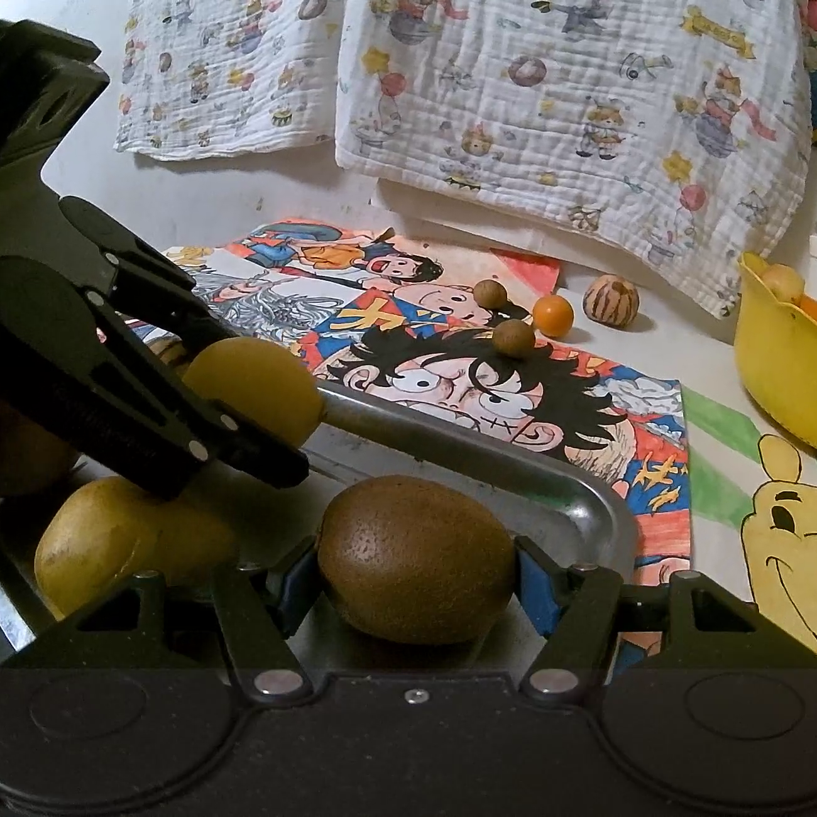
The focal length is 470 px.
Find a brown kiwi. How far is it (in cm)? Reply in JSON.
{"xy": [416, 563], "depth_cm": 11.4}
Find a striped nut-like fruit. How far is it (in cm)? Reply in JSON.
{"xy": [612, 299], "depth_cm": 37.7}
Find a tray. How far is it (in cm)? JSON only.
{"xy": [545, 500], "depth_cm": 20.8}
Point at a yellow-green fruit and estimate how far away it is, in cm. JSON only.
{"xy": [256, 376], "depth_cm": 17.7}
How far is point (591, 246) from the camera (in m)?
0.418
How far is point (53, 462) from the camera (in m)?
0.169
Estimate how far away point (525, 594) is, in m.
0.118
